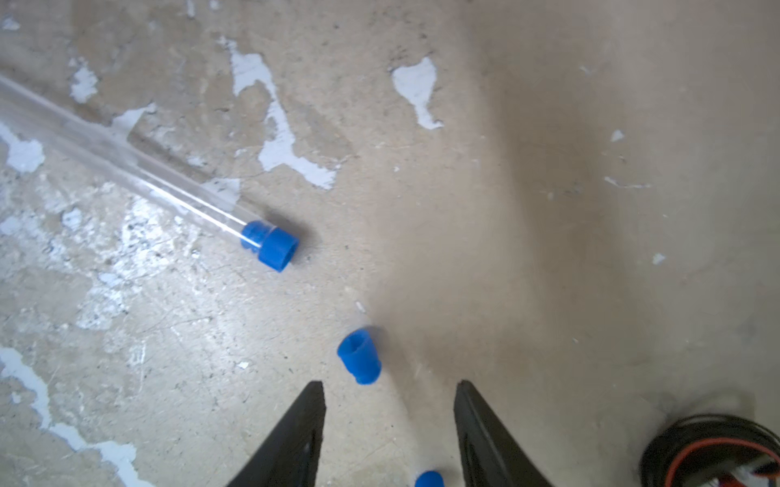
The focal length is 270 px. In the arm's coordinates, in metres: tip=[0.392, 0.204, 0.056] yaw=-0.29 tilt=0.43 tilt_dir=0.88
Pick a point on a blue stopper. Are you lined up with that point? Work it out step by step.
Blue stopper: at (358, 354)
Spot straight below the gripper: (376, 351)
Error right in the image ≈ -0.009 m
Error up in the image ≈ 0.002 m
Image right, in the arm's axes = (cos(yaw), sin(yaw)) = (cos(-0.29), sin(-0.29)) = (0.958, -0.286)
Image up, in the arm's axes = (-sin(yaw), cos(yaw)) = (0.286, 0.958)
Move = error right * image right + error up * image up = -0.009 * (0.958, -0.286) + 0.002 * (0.286, 0.958) = (-0.008, 0.004) m
Goal = tip + move = (0.392, 0.204) + (-0.008, 0.004) = (0.384, 0.208) m
Length of the move = sqrt((-0.008)^2 + 0.004^2) = 0.009 m
Lined up (within 0.02 m)? 0.009 < 0.02, so yes
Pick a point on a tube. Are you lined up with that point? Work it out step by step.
Tube: at (85, 141)
Spot straight below the gripper: (376, 351)
Error right in the image ≈ -0.119 m
Error up in the image ≈ 0.087 m
Image right, in the arm's axes = (cos(yaw), sin(yaw)) = (cos(-0.29), sin(-0.29)) = (0.958, -0.286)
Image up, in the arm's axes = (-sin(yaw), cos(yaw)) = (0.286, 0.958)
Move = error right * image right + error up * image up = -0.119 * (0.958, -0.286) + 0.087 * (0.286, 0.958) = (-0.089, 0.117) m
Goal = tip + move = (0.392, 0.204) + (-0.089, 0.117) = (0.303, 0.321) m
Length of the move = sqrt((-0.089)^2 + 0.117^2) = 0.147 m
Lined up (within 0.02 m)? 0.147 >= 0.02, so no
